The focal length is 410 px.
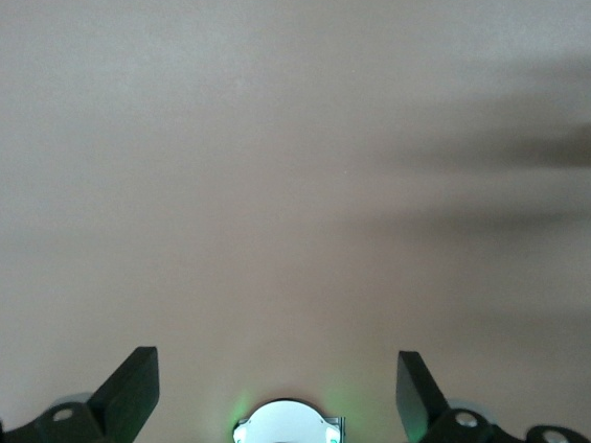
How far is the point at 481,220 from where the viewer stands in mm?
593

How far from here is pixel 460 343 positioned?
65.2 centimetres

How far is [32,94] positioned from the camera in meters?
0.575

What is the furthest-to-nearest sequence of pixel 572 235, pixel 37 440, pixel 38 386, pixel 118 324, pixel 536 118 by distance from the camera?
pixel 38 386 > pixel 118 324 > pixel 572 235 > pixel 536 118 > pixel 37 440

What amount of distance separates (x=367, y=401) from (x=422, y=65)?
545 mm

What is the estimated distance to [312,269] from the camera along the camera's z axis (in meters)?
0.628

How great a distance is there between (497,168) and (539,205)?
86mm

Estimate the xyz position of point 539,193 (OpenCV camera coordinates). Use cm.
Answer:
(35.4, -4.0, 57.8)

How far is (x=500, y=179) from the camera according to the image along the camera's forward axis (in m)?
0.575

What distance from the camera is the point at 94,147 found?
0.592 meters

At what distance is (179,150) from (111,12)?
19.8cm

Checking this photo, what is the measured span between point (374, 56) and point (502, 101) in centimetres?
18.6

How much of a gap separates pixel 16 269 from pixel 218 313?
1.090ft

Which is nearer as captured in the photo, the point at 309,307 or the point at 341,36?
the point at 341,36

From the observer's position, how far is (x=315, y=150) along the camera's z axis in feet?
1.895

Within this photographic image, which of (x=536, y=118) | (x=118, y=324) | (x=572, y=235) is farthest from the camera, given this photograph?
(x=118, y=324)

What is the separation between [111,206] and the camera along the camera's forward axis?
61.7cm

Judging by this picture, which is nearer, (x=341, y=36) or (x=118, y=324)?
(x=341, y=36)

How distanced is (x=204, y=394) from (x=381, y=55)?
0.614m

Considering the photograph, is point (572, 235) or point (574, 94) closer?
point (574, 94)

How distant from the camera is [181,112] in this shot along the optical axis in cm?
57.2

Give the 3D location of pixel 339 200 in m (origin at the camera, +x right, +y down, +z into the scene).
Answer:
(0.065, -0.032, 0.596)

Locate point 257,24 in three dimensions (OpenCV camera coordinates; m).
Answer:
(-0.049, -0.260, 0.534)
